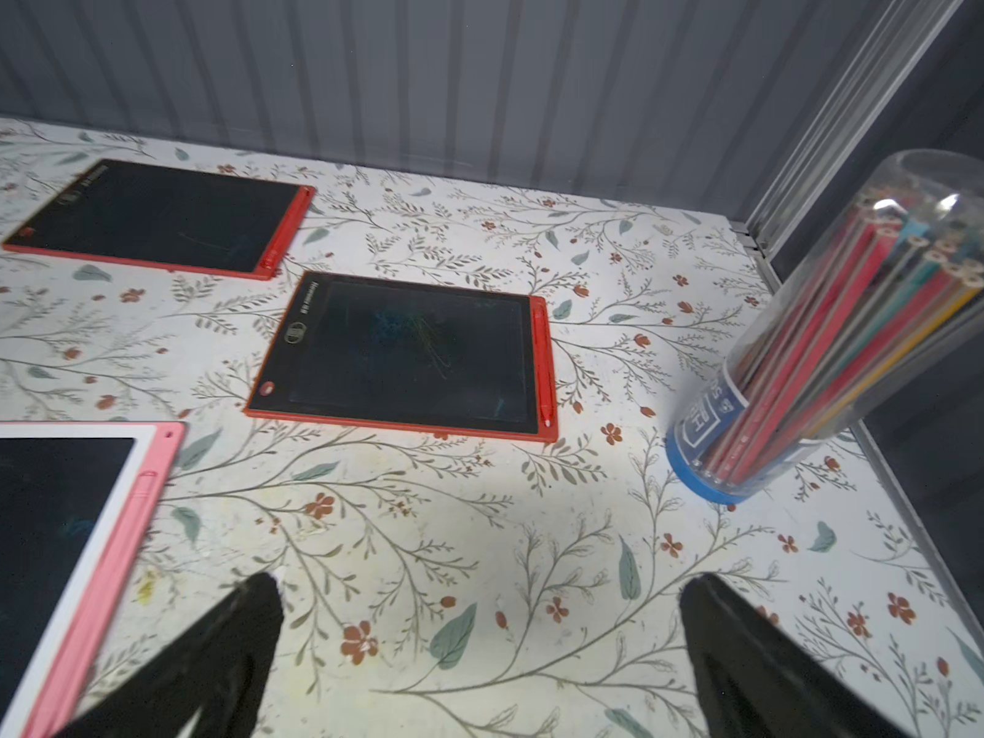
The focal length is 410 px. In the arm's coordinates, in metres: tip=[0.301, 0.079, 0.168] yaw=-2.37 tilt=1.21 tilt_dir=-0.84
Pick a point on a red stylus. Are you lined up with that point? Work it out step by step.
Red stylus: at (546, 363)
Spot straight below the gripper: (451, 692)
Offset right in the picture ≈ 0.063 m
Offset up in the picture ≈ 0.208 m
Picture right, in the arm's axes = (cos(yaw), sin(yaw)) = (cos(-2.37), sin(-2.37)) = (-0.717, -0.697)
Picture up, in the arm's axes = (-sin(yaw), cos(yaw)) = (0.697, -0.717)
Move = offset right × picture right + offset up × picture up = 0.063 × (-0.717, -0.697) + 0.208 × (0.697, -0.717) = (0.100, -0.193) m
New position = tip + move = (0.301, 0.079) + (0.100, -0.193) = (0.401, -0.114) m
Distance to move = √(0.100² + (-0.193)²) = 0.217 m
Lined up (within 0.02 m)? 0.217 ≥ 0.02, so no
